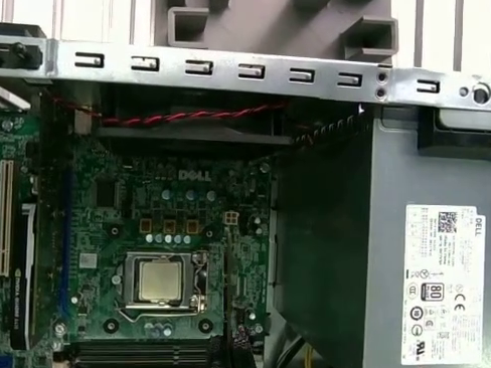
Determine the length of the white label at pixel (443, 234).
3.0 inches
Which is the far one, the motherboard or the white label at pixel (443, 234)?
the motherboard
